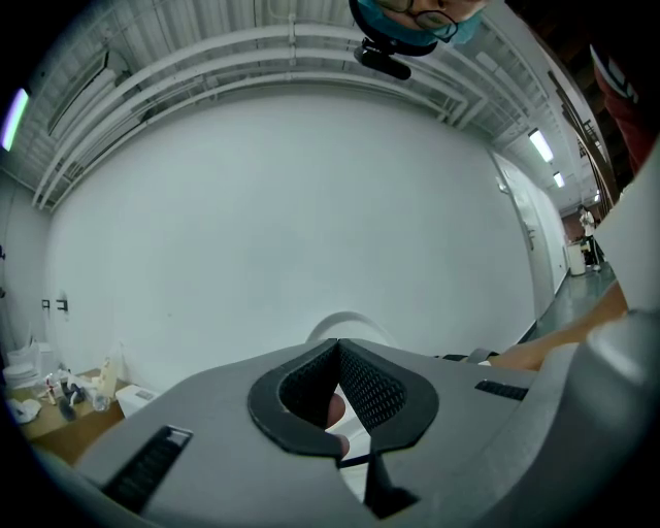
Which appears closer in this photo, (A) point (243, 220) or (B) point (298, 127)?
(A) point (243, 220)

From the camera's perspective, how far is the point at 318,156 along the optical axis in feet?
2.303

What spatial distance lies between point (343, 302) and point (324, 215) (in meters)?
0.365

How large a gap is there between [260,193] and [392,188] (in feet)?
2.092

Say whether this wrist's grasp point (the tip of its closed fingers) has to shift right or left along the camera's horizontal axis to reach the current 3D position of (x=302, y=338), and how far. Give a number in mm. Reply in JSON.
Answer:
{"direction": "left", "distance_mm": 108}

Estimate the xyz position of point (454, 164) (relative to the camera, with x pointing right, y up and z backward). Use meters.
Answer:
(0.939, 0.749, -0.881)

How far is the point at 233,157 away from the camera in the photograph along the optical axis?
2.106 ft

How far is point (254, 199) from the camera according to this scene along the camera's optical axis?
2.005ft

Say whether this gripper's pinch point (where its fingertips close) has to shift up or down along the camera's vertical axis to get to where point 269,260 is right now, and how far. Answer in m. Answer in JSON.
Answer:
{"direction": "up", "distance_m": 0.063}

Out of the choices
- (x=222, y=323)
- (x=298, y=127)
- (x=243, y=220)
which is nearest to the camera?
(x=222, y=323)

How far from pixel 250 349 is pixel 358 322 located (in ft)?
1.336

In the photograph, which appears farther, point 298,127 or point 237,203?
point 298,127

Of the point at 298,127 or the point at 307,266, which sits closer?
the point at 307,266

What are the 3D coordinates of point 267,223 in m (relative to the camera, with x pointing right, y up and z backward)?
(-0.255, 0.161, -0.598)

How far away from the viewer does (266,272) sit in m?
0.558

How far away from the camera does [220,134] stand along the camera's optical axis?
66.3cm

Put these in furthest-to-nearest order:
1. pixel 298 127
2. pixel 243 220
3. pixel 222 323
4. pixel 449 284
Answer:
1. pixel 298 127
2. pixel 449 284
3. pixel 243 220
4. pixel 222 323

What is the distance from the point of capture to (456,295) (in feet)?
2.149

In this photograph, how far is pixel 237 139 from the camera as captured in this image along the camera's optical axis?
2.191 ft

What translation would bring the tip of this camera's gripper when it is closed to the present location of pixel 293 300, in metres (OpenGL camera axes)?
(-0.143, -0.084, -0.440)

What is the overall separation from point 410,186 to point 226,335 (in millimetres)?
1111

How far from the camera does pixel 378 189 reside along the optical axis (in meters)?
0.707

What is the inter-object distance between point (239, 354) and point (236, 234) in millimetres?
465

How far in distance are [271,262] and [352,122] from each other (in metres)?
1.008

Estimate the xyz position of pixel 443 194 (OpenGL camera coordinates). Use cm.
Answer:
(68.9, 41.7, -78.1)

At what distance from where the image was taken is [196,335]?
0.469m

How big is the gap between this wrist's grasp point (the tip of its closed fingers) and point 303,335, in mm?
480
